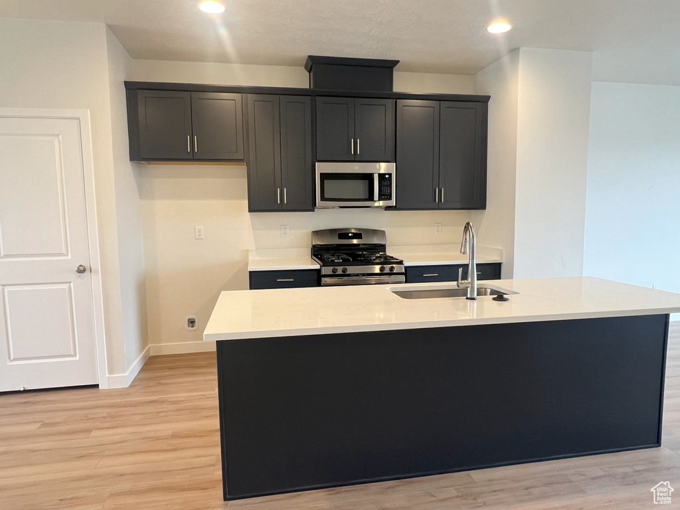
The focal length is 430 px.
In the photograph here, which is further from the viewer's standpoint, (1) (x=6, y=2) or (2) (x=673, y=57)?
(2) (x=673, y=57)

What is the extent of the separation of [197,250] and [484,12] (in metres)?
2.98

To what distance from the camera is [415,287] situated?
2.54 metres

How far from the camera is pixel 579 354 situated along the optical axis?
87.2 inches

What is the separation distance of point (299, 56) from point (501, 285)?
2.52 m

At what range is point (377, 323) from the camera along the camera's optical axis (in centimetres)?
181

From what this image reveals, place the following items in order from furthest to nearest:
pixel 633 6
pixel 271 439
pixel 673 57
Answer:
pixel 673 57 → pixel 633 6 → pixel 271 439

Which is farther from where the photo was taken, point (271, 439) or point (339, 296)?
point (339, 296)

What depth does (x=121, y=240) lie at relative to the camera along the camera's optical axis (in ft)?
10.8

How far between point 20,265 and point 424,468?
3026 millimetres

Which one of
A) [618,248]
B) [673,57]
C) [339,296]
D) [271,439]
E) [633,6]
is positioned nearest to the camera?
[271,439]

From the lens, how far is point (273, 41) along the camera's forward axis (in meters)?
3.33

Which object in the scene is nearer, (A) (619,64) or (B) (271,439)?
(B) (271,439)

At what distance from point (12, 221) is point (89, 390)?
52.6 inches

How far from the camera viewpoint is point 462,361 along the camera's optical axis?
2.10 m

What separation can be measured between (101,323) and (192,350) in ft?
3.36

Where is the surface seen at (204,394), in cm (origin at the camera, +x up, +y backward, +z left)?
(-101, -313, 98)

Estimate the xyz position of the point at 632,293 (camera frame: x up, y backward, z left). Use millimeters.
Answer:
(-211, -2354, -1589)

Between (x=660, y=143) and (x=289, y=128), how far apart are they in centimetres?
406

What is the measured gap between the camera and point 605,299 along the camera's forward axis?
7.32 feet

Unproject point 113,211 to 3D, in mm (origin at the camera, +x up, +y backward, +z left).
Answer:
(317, -3156, 1652)

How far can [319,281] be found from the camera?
3.63m

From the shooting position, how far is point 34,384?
3.21 metres
